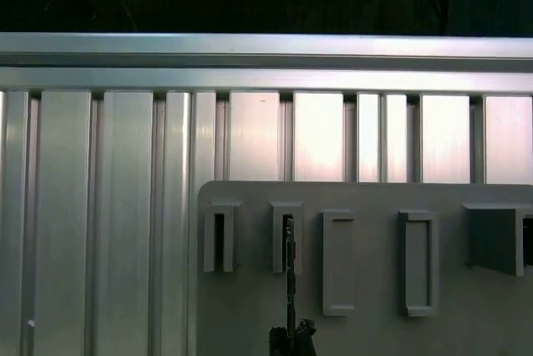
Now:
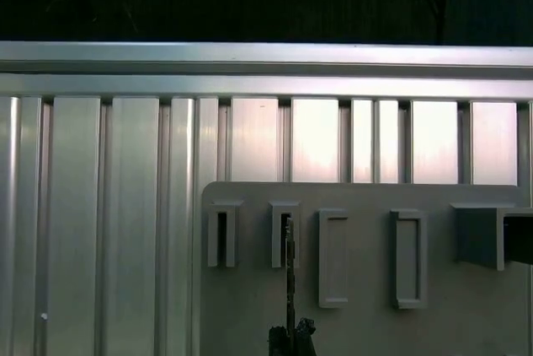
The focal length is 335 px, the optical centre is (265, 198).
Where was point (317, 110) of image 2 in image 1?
[321, 105]
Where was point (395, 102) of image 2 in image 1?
[403, 97]
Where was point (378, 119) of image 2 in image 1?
[385, 115]
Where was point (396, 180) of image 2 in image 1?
[404, 180]
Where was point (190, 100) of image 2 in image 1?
[186, 95]
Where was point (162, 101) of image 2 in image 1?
[157, 96]
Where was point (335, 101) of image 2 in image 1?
[340, 96]
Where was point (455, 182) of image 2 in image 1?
[468, 182]
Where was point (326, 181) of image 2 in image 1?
[330, 181]
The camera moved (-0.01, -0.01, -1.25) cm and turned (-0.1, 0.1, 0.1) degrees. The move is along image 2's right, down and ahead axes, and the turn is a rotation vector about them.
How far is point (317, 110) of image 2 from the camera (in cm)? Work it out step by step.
Match in image 1: (321, 105)
Lens distortion: small
Without the rotation = (321, 105) rotated by (0.1, -0.1, -0.1) degrees = (320, 104)
Disparity in y = 104 - 110 = -6 px, too small to triangulate
Estimated depth ≈ 21.7 cm
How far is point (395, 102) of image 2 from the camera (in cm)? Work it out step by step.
Match in image 1: (403, 97)
Lens distortion: small
Without the rotation = (403, 97) rotated by (0.1, -0.1, -0.1) degrees = (402, 96)
Disparity in x = 402 - 395 = 7 px, too small to triangulate
Estimated depth ≈ 21.8 cm
